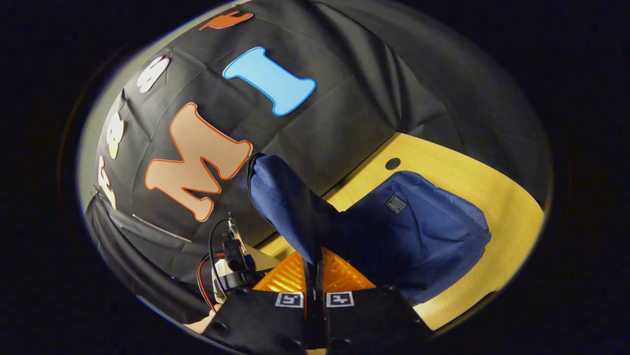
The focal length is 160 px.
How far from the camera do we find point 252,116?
13.61 inches

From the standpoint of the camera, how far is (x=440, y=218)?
7.93 inches

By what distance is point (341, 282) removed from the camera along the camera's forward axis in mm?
84

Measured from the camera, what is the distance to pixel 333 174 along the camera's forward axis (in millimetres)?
474

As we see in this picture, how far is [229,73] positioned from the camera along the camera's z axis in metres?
0.285

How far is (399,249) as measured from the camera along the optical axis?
8.61 inches

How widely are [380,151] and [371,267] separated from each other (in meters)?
0.408

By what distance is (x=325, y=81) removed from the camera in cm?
34.1

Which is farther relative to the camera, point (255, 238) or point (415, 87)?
point (255, 238)

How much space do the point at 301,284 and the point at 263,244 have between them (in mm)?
568

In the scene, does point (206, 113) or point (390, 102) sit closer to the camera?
point (206, 113)

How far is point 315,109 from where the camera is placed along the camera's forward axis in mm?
371

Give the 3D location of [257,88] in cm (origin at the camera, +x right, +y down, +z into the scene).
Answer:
(-15.0, -27.4, 32.1)

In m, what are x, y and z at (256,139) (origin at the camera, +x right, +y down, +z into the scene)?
(-0.150, -0.122, 0.369)

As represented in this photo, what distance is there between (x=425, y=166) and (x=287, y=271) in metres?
0.411

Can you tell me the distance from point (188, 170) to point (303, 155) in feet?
1.094

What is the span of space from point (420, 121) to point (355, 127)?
0.248 meters

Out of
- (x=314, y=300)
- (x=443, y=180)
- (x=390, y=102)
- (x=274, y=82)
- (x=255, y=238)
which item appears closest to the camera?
(x=314, y=300)

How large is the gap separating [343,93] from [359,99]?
50 millimetres

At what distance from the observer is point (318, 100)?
0.361 metres

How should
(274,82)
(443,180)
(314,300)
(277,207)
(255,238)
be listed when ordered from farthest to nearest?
(255,238) → (274,82) → (443,180) → (277,207) → (314,300)

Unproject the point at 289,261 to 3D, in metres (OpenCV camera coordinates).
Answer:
(-0.020, 0.072, 0.110)
